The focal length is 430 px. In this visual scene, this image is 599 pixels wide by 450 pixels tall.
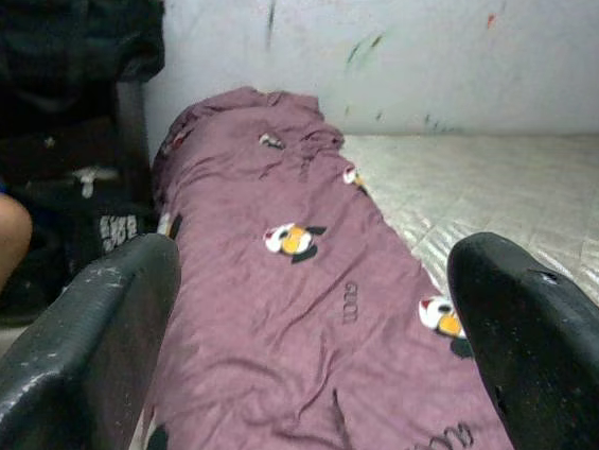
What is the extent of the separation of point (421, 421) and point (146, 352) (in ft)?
1.490

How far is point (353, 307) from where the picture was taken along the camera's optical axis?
677mm

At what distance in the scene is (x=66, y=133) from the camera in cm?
97.0

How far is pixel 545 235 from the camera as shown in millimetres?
964

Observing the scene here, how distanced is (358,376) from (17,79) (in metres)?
0.885

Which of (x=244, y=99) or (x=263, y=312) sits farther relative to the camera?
(x=244, y=99)

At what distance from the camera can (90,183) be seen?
3.430 feet

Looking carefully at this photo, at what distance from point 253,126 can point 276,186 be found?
0.288m

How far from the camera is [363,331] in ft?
2.058

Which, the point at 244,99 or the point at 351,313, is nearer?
the point at 351,313

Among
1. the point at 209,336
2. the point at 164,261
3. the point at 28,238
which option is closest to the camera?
the point at 164,261

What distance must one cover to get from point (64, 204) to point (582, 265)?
116.5 centimetres

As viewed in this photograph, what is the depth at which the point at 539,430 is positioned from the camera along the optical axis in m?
0.070

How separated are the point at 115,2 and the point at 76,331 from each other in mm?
989

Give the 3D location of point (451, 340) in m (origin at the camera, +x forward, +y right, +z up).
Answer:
(0.631, 0.221, -0.168)

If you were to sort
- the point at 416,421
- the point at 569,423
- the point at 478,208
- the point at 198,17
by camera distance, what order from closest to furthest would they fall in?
1. the point at 569,423
2. the point at 416,421
3. the point at 478,208
4. the point at 198,17

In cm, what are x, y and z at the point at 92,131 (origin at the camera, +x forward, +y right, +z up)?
(98.5, -47.9, 21.7)

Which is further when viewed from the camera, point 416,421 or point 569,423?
point 416,421

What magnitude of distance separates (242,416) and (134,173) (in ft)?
2.559

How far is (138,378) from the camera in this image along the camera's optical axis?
76mm

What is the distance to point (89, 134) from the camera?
38.88 inches

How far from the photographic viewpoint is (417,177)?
1.200 metres

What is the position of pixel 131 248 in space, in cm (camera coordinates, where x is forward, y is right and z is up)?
(8.3, -3.3, -0.5)
